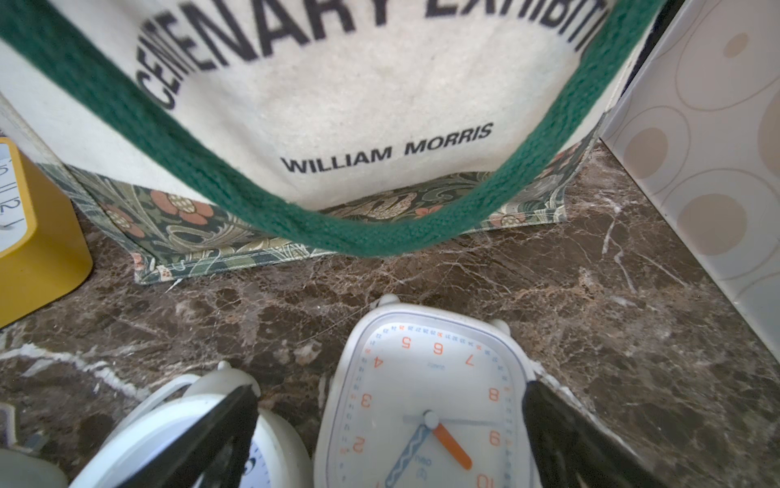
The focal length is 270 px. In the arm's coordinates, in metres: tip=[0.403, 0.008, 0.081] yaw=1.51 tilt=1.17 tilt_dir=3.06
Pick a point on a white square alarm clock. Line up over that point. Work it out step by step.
White square alarm clock: at (426, 392)
Where the gripper would land: (387, 417)
Gap right in the picture: about 0.017 m
Gap up in the picture: about 0.009 m
Picture right, in the arm's axes = (cos(yaw), sin(yaw)) = (cos(1.51), sin(1.51)) = (0.061, 0.998)
Picture up, in the arm's axes = (-sin(yaw), cos(yaw)) = (-0.998, 0.061)
Move = gap right * picture right + gap up * picture up = 0.017 * (0.061, 0.998) + 0.009 * (-0.998, 0.061) = (-0.008, 0.018) m
Target = tip + move = (0.403, 0.008) + (-0.008, 0.018) = (0.395, 0.026) m
Distance to move = sqrt((-0.008)^2 + 0.018^2) = 0.01970 m
Lined up before the move (within 0.02 m)? 0.01970 < 0.02, so yes
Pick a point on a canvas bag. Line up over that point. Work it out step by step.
Canvas bag: at (337, 105)
Where the gripper would land: (387, 417)
Gap right in the picture: about -0.022 m
Gap up in the picture: about 0.077 m
Picture right, in the arm's axes = (cos(yaw), sin(yaw)) = (cos(1.51), sin(1.51)) = (0.061, 0.998)
Picture up, in the arm's axes = (-sin(yaw), cos(yaw)) = (-0.998, 0.061)
Move = gap right * picture right + gap up * picture up = -0.022 * (0.061, 0.998) + 0.077 * (-0.998, 0.061) = (-0.078, -0.017) m
Target = tip + move = (0.403, 0.008) + (-0.078, -0.017) = (0.325, -0.009) m
Distance to move = sqrt((-0.078)^2 + (-0.017)^2) = 0.080 m
Lined up before the move (within 0.02 m)? 0.080 >= 0.02, so no
